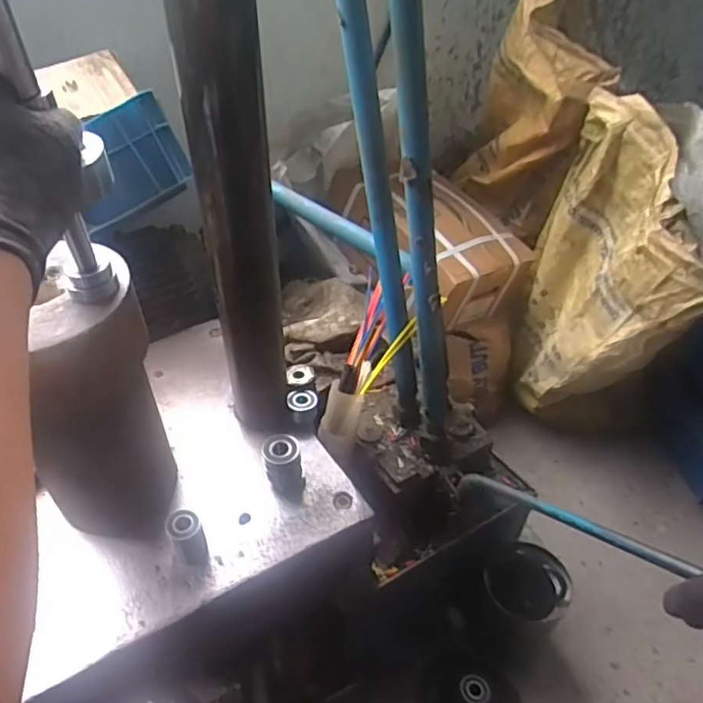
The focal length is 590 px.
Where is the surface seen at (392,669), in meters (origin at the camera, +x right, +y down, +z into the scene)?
(0.058, 0.467, 0.840)

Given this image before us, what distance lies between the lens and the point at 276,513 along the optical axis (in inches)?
23.58

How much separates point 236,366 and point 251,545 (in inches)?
7.38

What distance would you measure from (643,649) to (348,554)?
50.8cm

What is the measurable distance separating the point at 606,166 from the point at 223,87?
75.4 centimetres

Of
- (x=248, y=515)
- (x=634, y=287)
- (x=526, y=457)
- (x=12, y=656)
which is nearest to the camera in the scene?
(x=12, y=656)

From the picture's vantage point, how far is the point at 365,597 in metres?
0.844

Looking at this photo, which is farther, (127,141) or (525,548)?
(525,548)

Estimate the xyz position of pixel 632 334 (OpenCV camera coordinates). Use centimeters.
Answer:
(41.0, -1.9, 94.7)

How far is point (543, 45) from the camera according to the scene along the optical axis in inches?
40.35

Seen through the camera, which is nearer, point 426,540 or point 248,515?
point 248,515

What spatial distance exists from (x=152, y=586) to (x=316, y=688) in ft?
1.376

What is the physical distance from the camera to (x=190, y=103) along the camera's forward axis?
44.6 cm

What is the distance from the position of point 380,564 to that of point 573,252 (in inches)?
26.02

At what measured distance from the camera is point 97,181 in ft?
1.294

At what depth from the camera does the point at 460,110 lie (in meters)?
1.480

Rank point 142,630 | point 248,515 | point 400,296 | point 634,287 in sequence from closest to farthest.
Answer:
point 142,630, point 248,515, point 400,296, point 634,287

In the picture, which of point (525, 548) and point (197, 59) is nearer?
point (197, 59)

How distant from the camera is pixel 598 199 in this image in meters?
1.046

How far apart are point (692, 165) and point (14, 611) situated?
112.0cm

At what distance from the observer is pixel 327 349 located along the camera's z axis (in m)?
0.880

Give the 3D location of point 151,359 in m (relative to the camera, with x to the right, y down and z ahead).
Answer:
(-0.271, 0.013, 0.763)

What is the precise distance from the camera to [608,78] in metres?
0.975
